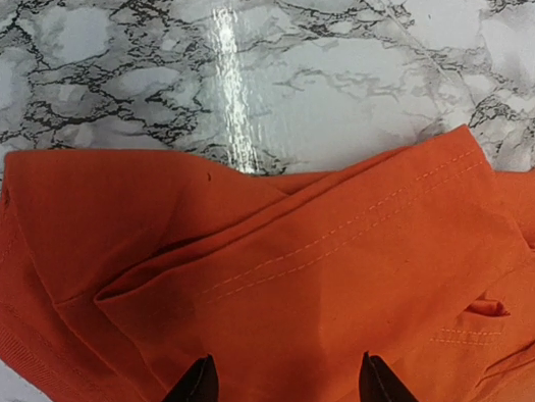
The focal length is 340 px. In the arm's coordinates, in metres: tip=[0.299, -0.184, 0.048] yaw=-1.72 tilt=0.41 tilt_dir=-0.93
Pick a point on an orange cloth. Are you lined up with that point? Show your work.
Orange cloth: at (140, 264)
Going straight down, the gripper lands at: (266, 330)
Offset right in the picture ~ -0.042 m
Offset up in the picture ~ 0.029 m
Picture right, in the arm's axes = (cos(yaw), sin(yaw)) = (cos(-1.72), sin(-1.72)) = (-0.149, -0.989)
Picture up, in the arm's axes = (-sin(yaw), cos(yaw)) = (0.989, -0.149)
Move = offset right * picture right + offset up * picture up = -0.042 * (-0.149, -0.989) + 0.029 * (0.989, -0.149) = (0.035, 0.037) m
New position = tip + move = (0.299, -0.184) + (0.035, 0.037) = (0.334, -0.147) m
Distance to move = sqrt(0.035**2 + 0.037**2) = 0.051 m
Lined up (within 0.02 m)? 0.051 >= 0.02, so no
